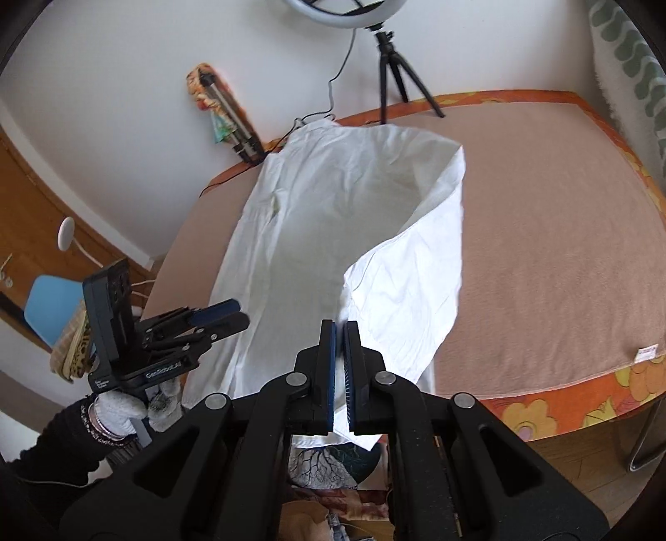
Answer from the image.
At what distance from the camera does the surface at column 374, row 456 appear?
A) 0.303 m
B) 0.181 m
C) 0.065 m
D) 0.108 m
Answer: B
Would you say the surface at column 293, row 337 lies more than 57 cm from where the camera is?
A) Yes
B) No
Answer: B
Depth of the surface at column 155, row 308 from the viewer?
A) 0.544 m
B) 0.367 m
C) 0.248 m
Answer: A
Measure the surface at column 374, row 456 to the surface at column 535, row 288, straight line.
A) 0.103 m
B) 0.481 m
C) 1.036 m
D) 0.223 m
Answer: D
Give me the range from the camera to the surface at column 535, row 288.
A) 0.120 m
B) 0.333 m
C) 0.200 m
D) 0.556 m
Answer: C
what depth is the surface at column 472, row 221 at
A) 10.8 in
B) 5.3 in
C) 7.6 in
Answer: A
